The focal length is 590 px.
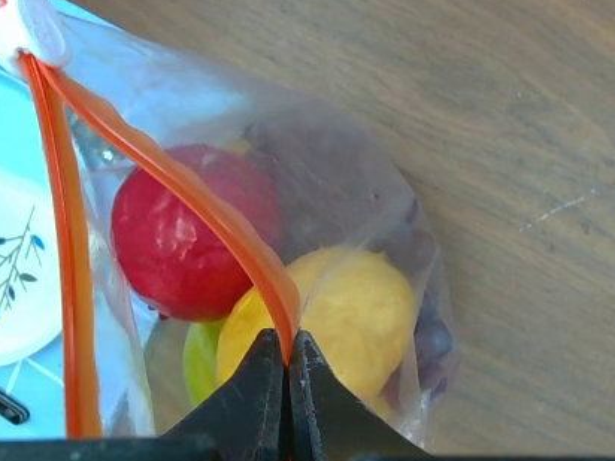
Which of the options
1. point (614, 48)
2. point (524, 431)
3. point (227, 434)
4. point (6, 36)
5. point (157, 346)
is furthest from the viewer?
point (157, 346)

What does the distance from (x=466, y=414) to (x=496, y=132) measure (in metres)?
0.167

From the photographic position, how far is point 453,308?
1.139 feet

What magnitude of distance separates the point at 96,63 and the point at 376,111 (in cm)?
17.5

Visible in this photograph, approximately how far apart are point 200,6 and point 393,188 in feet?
0.528

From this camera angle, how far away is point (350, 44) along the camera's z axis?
1.134ft

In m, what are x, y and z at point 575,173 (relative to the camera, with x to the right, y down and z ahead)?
(0.147, -0.031, 0.328)

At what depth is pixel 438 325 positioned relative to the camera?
13.69 inches

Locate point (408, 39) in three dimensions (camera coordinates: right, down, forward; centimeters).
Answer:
(5.7, -10.7, 33.9)

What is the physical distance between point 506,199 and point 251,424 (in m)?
0.285

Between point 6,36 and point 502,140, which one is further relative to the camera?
point 502,140

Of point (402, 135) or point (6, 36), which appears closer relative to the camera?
point (6, 36)

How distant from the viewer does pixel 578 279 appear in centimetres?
33.2

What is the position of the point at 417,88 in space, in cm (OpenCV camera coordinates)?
(6.2, -8.0, 34.1)

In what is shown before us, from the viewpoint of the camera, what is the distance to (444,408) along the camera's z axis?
0.354 meters

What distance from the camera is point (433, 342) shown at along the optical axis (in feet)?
1.147

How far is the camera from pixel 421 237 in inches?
13.30

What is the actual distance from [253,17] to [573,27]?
0.587ft

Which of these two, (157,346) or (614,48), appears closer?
(614,48)

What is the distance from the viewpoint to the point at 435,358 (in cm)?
35.0

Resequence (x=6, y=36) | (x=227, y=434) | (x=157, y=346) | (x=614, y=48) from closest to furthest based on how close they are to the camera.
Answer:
(x=227, y=434) < (x=6, y=36) < (x=614, y=48) < (x=157, y=346)

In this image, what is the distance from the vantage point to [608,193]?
32.6cm

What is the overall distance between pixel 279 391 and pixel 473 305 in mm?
267
